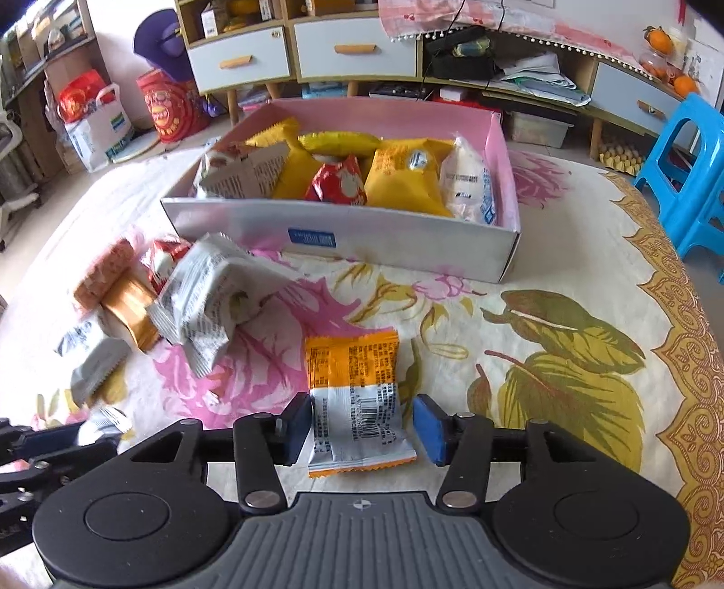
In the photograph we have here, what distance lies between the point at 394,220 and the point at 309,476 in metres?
0.140

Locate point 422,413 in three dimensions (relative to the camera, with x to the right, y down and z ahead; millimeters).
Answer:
(21, 33, 115)

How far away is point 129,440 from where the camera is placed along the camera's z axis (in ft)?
0.530

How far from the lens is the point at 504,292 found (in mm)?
203

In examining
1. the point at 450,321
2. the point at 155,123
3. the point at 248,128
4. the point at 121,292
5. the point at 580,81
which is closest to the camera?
the point at 450,321

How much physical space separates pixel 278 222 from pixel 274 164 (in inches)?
2.12

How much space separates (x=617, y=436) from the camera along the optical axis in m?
0.144

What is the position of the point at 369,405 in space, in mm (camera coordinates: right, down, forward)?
(2, 35, 138)

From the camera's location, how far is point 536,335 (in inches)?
7.28

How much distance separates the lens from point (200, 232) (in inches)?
9.12

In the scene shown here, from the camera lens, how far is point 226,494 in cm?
14.3

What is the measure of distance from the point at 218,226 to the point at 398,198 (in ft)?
0.422

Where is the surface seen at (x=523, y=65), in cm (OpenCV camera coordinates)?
(48.4, -76.9, 71.4)

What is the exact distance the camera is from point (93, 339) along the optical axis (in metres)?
0.188

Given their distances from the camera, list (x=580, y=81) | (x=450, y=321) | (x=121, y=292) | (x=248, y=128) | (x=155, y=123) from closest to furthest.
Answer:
(x=450, y=321) < (x=121, y=292) < (x=248, y=128) < (x=580, y=81) < (x=155, y=123)

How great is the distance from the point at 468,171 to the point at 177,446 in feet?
0.827

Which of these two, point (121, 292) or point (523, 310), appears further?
point (121, 292)

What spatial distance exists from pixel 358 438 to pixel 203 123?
4.912 ft

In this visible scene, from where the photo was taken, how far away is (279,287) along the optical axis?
184mm

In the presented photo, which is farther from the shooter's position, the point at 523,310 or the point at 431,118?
the point at 431,118

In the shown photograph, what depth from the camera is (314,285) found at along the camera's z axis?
0.213 m

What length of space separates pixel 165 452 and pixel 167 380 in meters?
0.133

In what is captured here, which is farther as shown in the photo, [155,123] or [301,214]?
[155,123]
